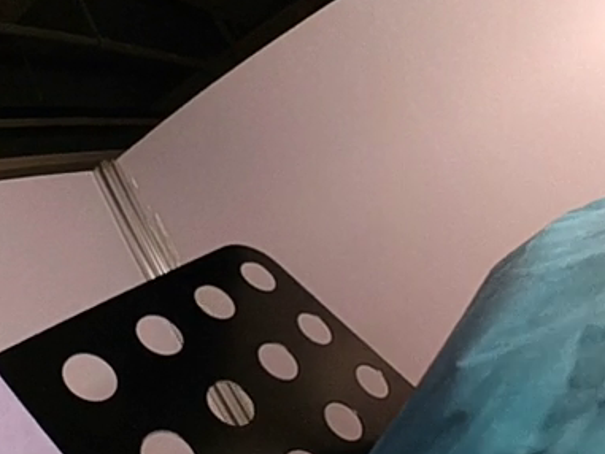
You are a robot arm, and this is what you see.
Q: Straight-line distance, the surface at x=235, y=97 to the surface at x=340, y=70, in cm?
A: About 15.2 centimetres
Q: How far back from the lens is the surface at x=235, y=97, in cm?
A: About 72.5 centimetres
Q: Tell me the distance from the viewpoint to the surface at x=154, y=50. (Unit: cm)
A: About 323.7 centimetres
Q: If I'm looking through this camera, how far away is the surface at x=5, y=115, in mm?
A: About 2668 millimetres
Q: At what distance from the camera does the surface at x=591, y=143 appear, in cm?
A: About 57.2 centimetres
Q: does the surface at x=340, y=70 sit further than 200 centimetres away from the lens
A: No
